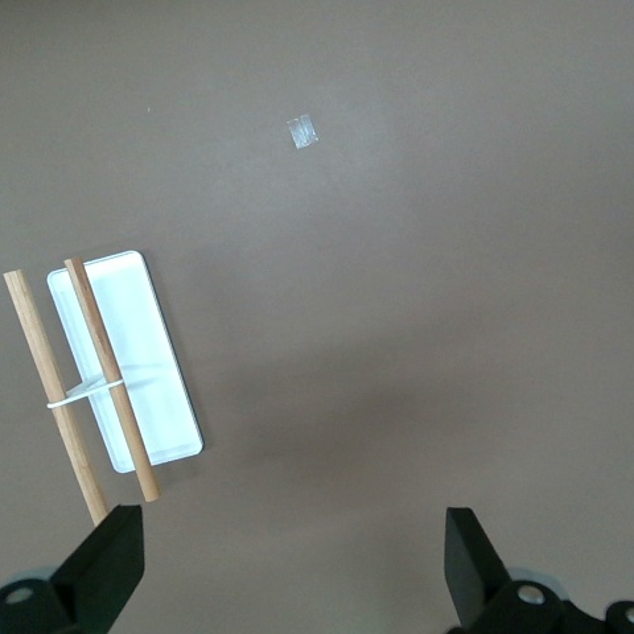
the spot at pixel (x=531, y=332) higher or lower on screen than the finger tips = higher
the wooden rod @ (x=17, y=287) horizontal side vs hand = left
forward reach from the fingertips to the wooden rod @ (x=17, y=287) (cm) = 27.3
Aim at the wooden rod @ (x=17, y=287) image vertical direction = up
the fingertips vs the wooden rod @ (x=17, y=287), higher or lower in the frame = lower
